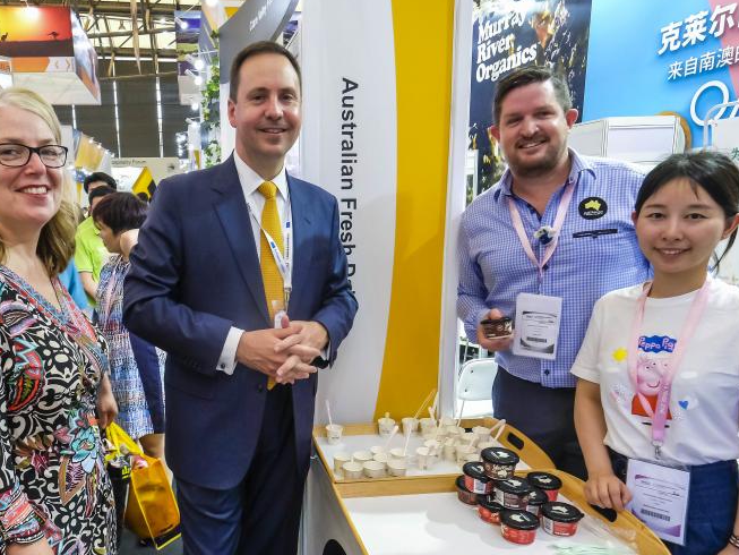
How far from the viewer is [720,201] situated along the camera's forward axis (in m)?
1.44

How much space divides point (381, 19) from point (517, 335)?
967 millimetres

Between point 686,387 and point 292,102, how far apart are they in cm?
109

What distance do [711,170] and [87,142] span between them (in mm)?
12970

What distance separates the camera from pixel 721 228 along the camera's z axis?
4.79 ft

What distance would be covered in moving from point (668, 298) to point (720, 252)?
312 cm

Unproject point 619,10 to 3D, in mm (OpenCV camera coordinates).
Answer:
(1890, -2079, 5577)

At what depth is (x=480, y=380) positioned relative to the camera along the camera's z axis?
3.94m

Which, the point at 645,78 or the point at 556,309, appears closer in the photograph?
the point at 556,309

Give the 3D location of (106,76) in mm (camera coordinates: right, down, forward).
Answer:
(-9124, -6952, 20704)

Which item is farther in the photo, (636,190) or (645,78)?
(645,78)

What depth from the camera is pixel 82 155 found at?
11.8 metres

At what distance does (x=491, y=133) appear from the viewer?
2.02 meters

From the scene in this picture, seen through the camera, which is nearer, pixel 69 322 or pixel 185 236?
pixel 69 322

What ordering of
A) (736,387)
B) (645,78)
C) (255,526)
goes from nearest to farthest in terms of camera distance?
(736,387)
(255,526)
(645,78)

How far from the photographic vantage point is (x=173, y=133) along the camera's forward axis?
21.9 meters

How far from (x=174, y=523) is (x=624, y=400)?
212cm

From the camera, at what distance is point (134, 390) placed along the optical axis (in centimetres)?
303

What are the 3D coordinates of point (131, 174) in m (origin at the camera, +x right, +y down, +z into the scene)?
(-6.45, -2.78, 16.10)

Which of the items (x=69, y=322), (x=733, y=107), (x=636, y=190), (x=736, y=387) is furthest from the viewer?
(x=733, y=107)

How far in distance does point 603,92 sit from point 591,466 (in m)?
4.94

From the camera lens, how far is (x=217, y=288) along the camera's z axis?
155cm

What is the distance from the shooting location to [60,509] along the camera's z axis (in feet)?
3.45
